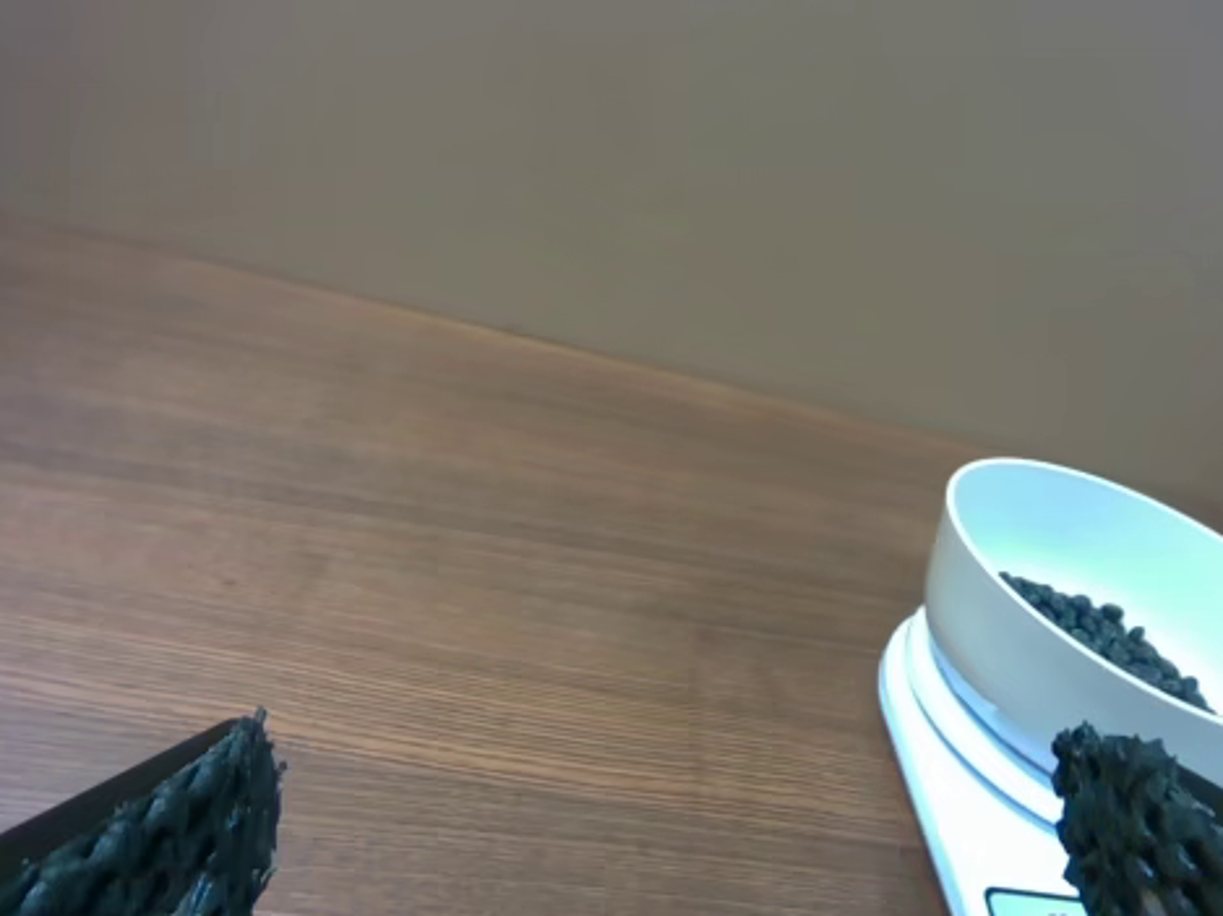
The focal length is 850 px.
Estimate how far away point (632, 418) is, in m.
0.54
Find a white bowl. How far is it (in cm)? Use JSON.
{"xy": [1044, 523], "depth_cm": 40.0}
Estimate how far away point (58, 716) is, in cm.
26.0
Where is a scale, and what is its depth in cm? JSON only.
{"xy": [987, 805], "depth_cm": 30.6}
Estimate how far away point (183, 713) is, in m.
0.27
